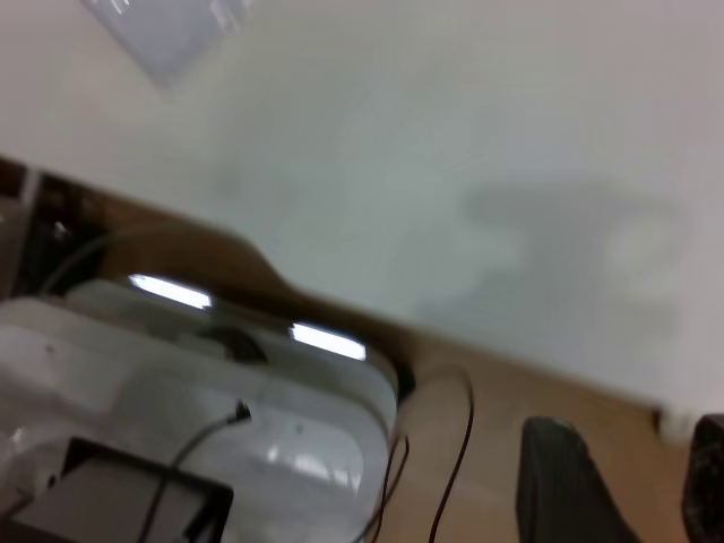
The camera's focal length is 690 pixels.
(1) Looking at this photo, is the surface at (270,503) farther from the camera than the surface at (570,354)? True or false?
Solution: true
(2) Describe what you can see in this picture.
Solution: A pale flat surface fills the upper part, with a shiny whitish rounded object holding a dark-edged item and some thin dark cables below it, and dark gripper fingers at the lower right.
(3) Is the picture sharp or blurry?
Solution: Blurry, especially the upper part
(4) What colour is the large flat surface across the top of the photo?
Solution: The large flat surface is white or pale grey.
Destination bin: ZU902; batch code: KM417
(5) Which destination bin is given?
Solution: ZU902
